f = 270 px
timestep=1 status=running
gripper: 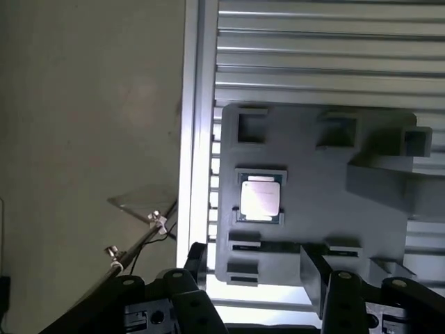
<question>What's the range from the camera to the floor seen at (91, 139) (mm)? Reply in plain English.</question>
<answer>I'd say 1182 mm.</answer>
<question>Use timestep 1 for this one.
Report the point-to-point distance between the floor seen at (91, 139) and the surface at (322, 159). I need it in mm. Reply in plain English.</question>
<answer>Approximately 1119 mm.</answer>
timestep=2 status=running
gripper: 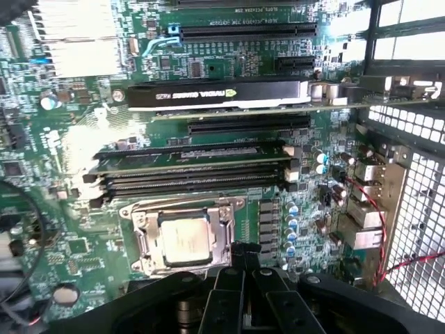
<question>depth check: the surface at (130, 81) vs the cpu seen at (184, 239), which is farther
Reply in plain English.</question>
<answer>The cpu seen at (184, 239) is further.</answer>
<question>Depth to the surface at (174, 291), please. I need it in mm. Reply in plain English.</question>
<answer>It's roughly 92 mm from the lens.</answer>
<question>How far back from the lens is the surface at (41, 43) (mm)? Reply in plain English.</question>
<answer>I'd say 172 mm.</answer>
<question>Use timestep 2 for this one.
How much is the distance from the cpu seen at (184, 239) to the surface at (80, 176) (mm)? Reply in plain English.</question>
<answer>That's roughly 96 mm.</answer>
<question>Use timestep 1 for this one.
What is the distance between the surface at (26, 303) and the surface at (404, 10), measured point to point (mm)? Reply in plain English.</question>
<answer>Roughly 1650 mm in a straight line.</answer>
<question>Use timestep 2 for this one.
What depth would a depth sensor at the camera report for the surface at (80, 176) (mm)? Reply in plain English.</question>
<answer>About 208 mm from the camera.</answer>
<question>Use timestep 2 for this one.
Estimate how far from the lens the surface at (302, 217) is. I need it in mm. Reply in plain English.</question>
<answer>Depth: 242 mm.</answer>
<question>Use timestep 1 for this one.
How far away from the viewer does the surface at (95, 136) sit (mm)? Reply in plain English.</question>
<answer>Close to 1179 mm.</answer>
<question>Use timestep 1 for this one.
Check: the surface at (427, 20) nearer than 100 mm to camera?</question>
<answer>nope</answer>
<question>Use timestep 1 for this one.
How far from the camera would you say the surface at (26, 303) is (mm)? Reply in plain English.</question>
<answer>It's about 1246 mm away.</answer>
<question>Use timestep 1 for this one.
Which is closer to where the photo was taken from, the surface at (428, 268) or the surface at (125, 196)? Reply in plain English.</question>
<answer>Going with the surface at (428, 268).</answer>
